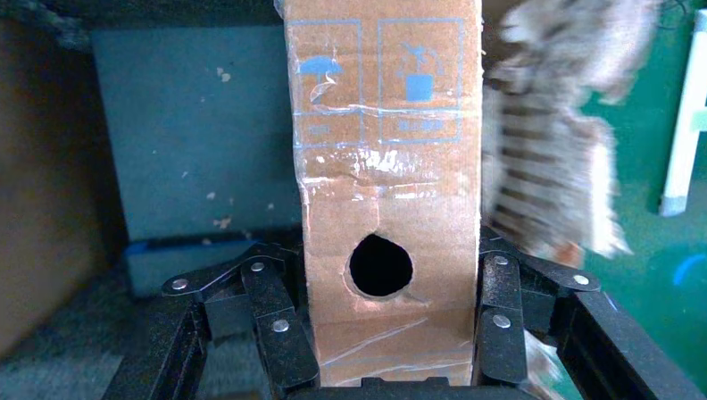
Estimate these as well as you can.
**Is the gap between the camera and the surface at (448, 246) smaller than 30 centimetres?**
yes

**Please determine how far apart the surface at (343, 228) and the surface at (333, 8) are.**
5.7 centimetres

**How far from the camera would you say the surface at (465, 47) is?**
10.0 centimetres

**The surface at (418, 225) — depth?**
11.0 centimetres

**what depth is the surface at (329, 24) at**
9.8 centimetres

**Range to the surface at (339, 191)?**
10.6 centimetres

